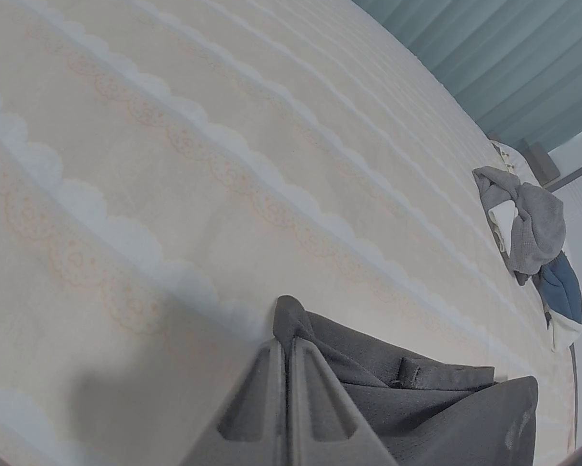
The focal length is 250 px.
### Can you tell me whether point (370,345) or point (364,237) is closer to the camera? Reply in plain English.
From the camera's viewpoint, the closer of point (370,345) and point (364,237) is point (370,345).

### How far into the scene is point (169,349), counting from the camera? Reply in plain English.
Along the camera's viewing axis, point (169,349) is 8.3 cm out.

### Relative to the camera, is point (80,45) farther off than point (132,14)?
No

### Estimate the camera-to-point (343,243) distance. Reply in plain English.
The distance from the camera to point (343,243) is 15.4 cm.

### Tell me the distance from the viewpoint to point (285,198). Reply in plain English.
Measured from the camera, point (285,198) is 14.2 cm away.

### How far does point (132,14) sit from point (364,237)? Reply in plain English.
Measured in 3D, the distance from point (364,237) to point (132,14) is 25.2 cm.

